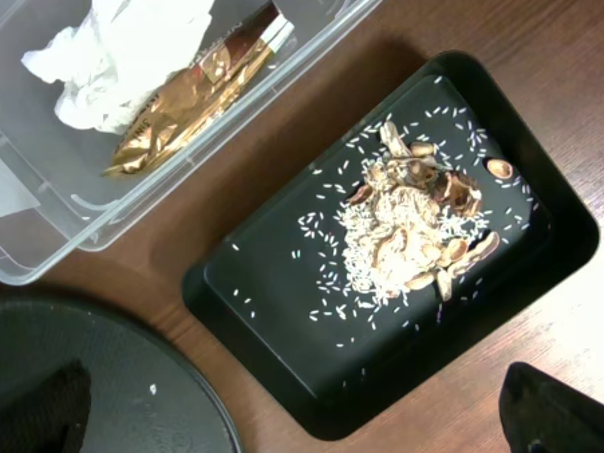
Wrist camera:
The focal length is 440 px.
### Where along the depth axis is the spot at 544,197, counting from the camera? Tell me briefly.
Looks like 34.1 centimetres.

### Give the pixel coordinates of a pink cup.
I don't see the pink cup anywhere in the frame.

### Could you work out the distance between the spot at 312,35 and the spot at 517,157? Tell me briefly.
Best guess: 18.0 centimetres.

